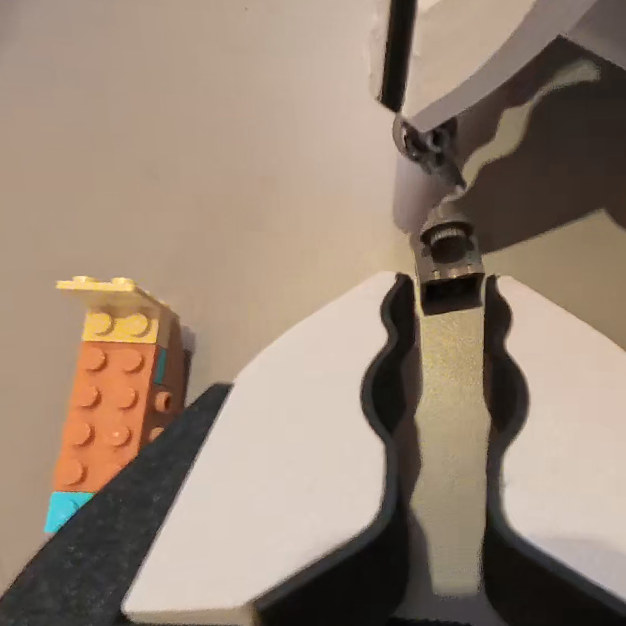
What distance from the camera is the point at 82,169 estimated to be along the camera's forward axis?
184 millimetres

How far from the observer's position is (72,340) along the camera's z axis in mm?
169

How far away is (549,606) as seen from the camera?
6.2 cm

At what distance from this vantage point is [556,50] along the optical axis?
0.169 metres

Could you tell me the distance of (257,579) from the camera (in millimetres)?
67

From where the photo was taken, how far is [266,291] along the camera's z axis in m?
0.163

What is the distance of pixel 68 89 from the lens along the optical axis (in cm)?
19.2

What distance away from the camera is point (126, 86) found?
7.46 inches
